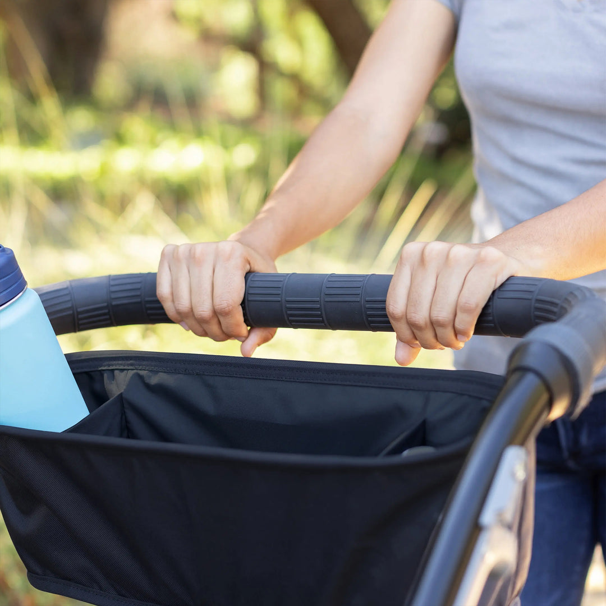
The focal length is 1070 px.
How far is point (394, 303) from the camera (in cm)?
78.7
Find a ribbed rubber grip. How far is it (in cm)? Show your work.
Position in the image: (298, 303)
Opposite edges: (44, 303), (591, 294)
Size in pixels = √((591 - 44)² + (303 - 294)²) = 547 px
True size ≈ 44.0 cm
Depth = focal length · true size / size in pixels = 1070 · 44.0 / 547 = 86.1 cm
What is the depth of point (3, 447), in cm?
77.8
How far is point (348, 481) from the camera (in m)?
0.70
